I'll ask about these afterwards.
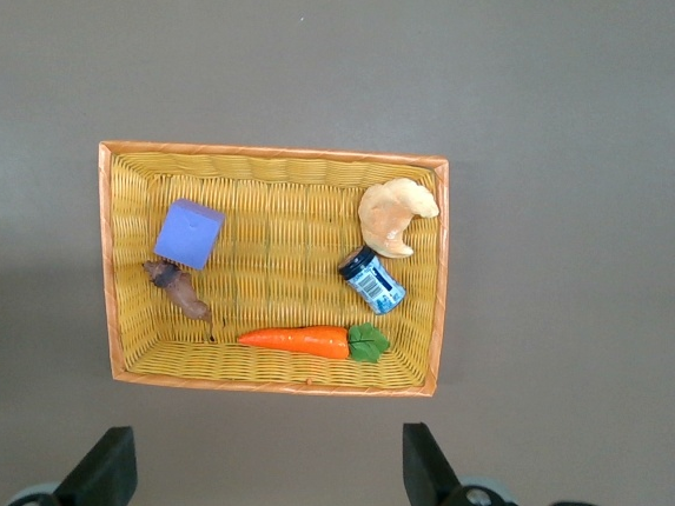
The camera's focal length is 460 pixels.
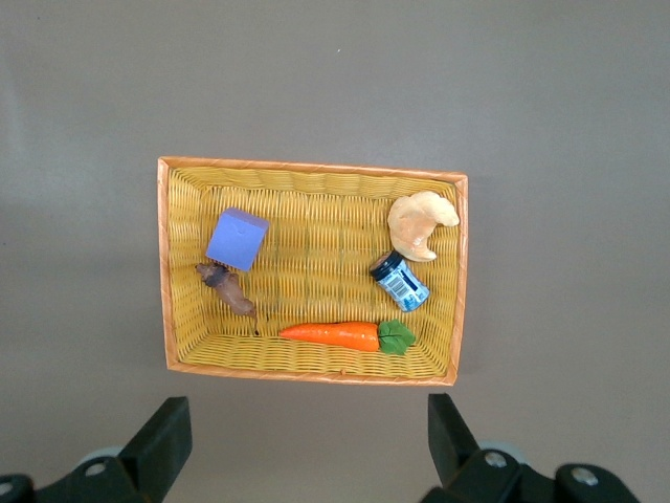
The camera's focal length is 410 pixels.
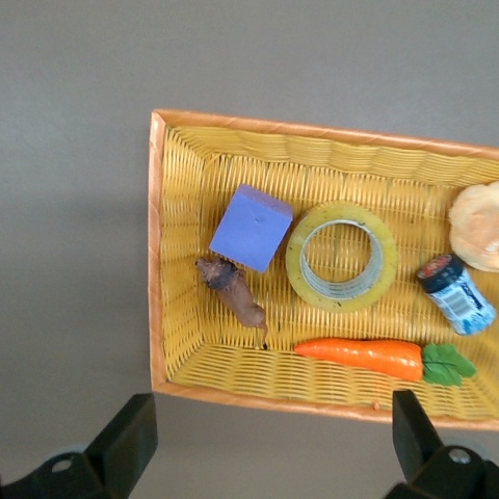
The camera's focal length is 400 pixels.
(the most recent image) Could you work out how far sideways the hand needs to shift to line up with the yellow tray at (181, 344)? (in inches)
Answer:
5 in left
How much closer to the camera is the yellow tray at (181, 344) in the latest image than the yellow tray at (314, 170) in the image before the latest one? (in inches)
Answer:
3 in
